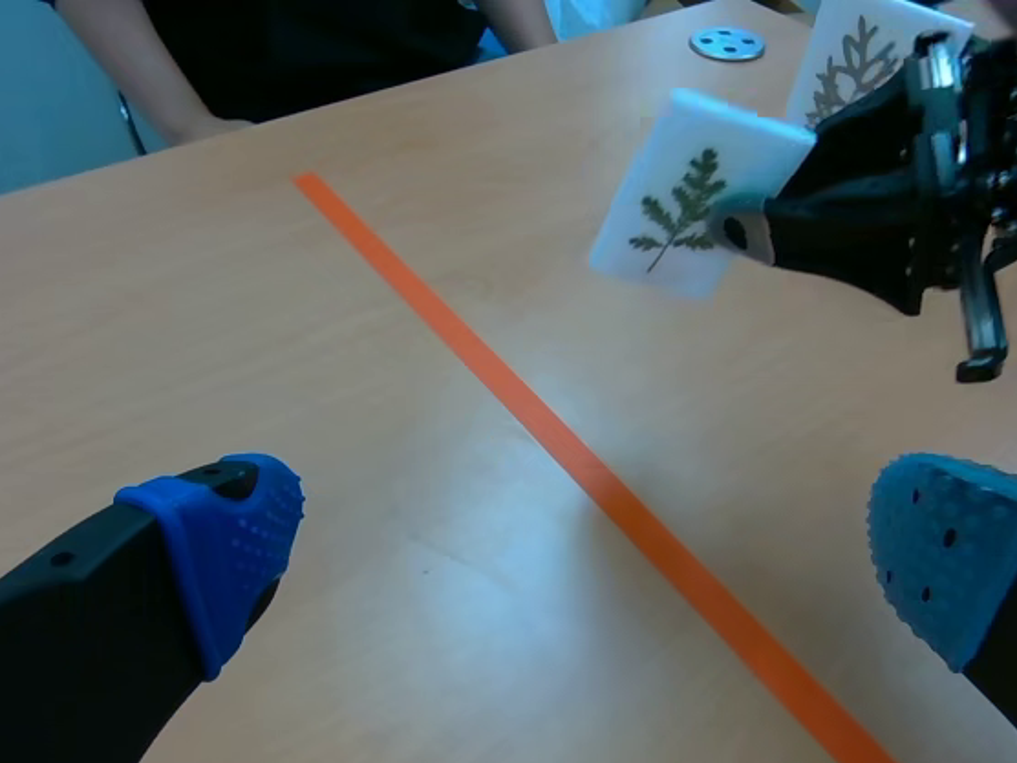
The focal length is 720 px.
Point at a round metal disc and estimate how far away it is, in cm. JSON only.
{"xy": [725, 44], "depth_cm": 72.9}
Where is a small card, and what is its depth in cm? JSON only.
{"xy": [712, 150], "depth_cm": 26.6}
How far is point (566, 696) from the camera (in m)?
0.308
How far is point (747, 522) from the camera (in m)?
0.367
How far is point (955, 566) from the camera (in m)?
0.090
